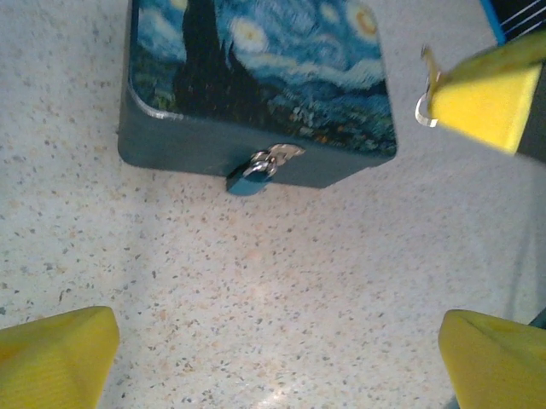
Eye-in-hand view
The arm's lateral step to align the jaws with the padlock at [250, 177] is 19 millimetres to the left.
The arm's lateral step to align the jaws with the blue tin at [256, 51] is 13 millimetres to the left.
The in-plane displacement between the gripper axis and the small metal hasp at [281, 153] amounts to 1 millimetre to the right and 9 millimetres up.
The depth of the blue tin at [256, 51] is 186 millimetres.
Ignoring sideways offset, the small metal hasp at [281, 153] is ahead of the fingertips along the approach axis by 125 millimetres.
